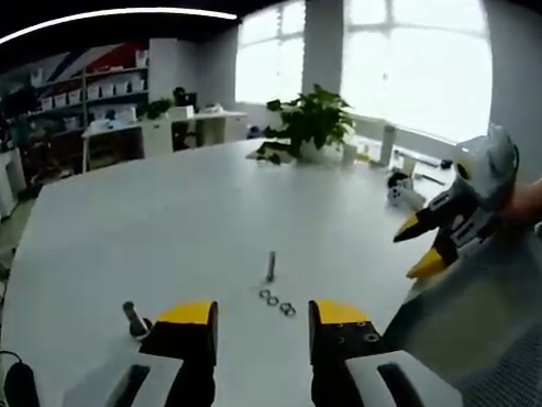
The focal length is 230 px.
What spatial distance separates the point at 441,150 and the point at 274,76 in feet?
8.463

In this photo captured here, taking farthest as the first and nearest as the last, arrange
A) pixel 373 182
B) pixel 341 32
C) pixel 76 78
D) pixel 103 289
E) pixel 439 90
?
pixel 76 78 → pixel 341 32 → pixel 439 90 → pixel 373 182 → pixel 103 289

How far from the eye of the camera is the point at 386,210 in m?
0.661

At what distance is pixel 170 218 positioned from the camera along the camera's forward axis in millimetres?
557

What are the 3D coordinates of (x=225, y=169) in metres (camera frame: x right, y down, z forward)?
(-0.180, -0.135, 0.917)

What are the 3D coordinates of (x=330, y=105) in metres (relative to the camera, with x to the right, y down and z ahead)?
(0.266, -0.433, 0.943)

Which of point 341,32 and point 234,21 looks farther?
point 234,21

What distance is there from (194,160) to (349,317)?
1.053 meters

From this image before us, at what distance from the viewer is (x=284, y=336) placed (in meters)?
0.291

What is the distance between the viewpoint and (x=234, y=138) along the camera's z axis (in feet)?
10.905

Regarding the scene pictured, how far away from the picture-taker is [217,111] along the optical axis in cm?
331.6

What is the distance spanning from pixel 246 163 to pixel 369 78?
2.057 meters

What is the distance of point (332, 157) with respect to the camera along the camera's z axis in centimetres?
118.3

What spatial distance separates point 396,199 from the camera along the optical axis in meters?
0.675

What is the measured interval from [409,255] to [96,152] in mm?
4979

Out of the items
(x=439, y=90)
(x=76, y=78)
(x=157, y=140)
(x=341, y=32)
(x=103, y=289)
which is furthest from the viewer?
(x=76, y=78)

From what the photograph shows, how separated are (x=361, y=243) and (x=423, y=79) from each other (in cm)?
224.1

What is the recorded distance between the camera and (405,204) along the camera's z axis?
673 mm

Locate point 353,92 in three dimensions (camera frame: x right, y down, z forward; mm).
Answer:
(962, -1261, 2349)

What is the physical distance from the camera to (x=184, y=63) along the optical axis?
4341mm

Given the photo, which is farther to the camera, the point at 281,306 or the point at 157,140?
the point at 157,140

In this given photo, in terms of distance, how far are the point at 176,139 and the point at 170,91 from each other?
158.9 cm

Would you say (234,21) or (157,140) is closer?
(157,140)
